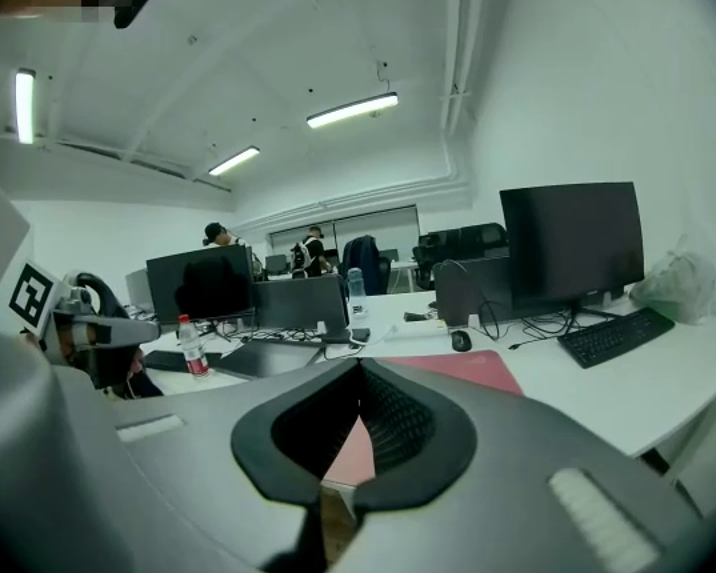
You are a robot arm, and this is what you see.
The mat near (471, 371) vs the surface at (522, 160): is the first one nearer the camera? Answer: Yes.
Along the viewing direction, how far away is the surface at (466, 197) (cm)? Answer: 310.0 cm.
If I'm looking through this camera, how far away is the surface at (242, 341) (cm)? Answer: 85.1 cm.
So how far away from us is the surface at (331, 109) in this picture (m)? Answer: 1.874 m.
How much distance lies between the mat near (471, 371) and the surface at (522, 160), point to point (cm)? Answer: 198.3 cm.
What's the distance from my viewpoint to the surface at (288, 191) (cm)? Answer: 377.7 cm.
